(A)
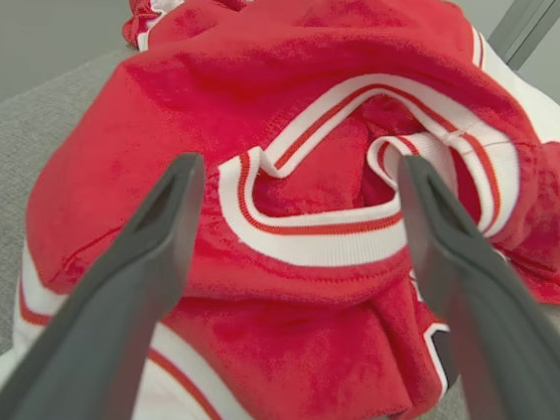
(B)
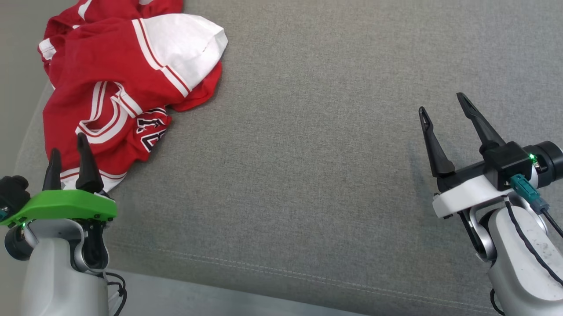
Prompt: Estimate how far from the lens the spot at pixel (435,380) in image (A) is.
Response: 148 mm.

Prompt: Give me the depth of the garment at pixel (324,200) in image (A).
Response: 159 mm.

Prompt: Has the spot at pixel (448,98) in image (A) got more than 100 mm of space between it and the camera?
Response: Yes.

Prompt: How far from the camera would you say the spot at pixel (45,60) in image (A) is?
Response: 793 mm.

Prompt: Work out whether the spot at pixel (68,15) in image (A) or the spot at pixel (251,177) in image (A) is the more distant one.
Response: The spot at pixel (68,15) in image (A).

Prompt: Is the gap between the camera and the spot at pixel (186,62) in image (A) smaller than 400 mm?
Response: Yes.

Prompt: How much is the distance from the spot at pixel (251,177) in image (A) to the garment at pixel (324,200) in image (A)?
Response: 26 mm.

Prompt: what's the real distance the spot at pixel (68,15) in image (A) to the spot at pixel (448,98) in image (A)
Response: 894 mm.

